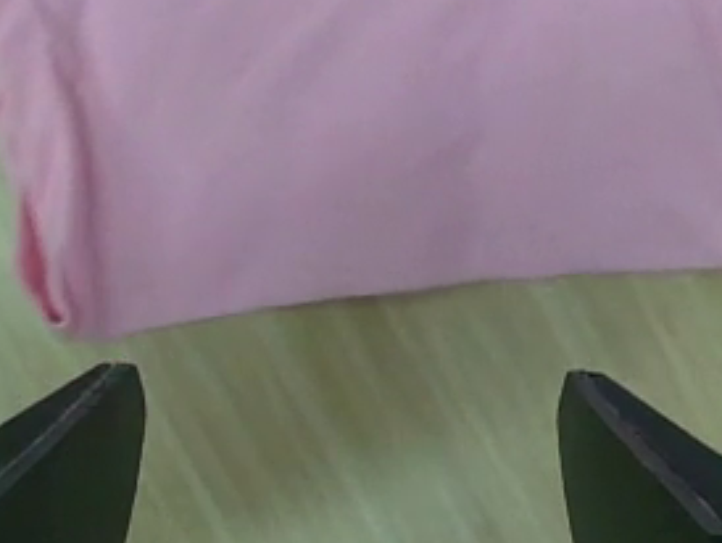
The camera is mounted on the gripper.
Q: how far is it the surface at (583,449) to the surface at (407,209)
Roughly is fine.
A: approx. 12 centimetres
Q: The surface at (583,330) is how far from the camera? Roughly is fine.
A: approx. 25 centimetres
Q: I need the depth offset of the surface at (620,172) relative to the surface at (583,449), please. Roughly is fine.
A: approx. 11 centimetres
Q: Less than 10 centimetres between the lens and the surface at (652,6)?
A: no
Q: how far between the surface at (478,370) and the surface at (507,296)
Roughly is fine.
A: approx. 2 centimetres
Q: What distance separates the surface at (620,172) from the surface at (652,6)? Roughly is fine.
A: approx. 4 centimetres
Q: What depth does the camera see the surface at (507,296) at? Roughly is fine.
A: approx. 25 centimetres
